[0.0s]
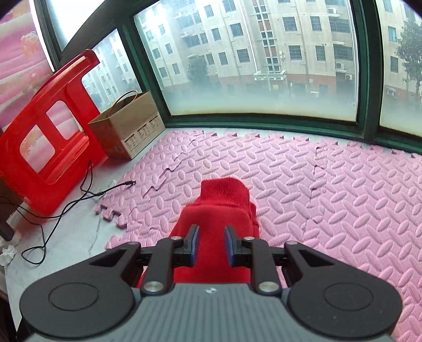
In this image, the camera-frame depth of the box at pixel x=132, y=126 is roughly 50.6 cm.
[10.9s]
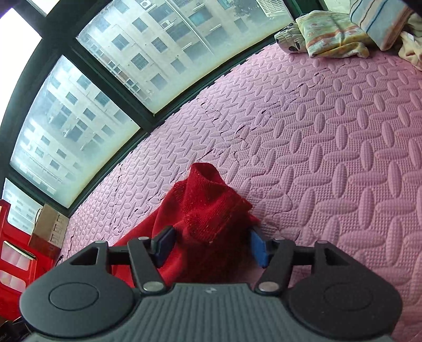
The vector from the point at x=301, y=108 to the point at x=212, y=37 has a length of 41.2 cm.
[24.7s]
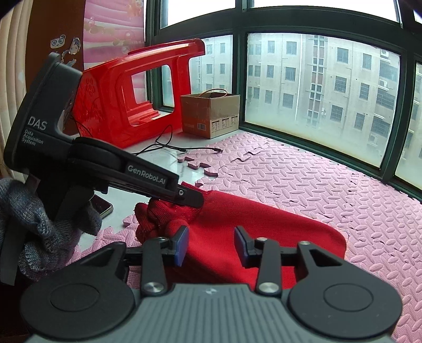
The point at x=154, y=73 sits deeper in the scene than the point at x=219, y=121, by 36.5 cm.
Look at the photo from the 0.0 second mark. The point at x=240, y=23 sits 32.4 cm from the camera.
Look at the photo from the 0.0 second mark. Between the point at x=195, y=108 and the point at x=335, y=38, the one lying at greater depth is the point at x=195, y=108.
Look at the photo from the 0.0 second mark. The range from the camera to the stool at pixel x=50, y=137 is 64.2 cm.
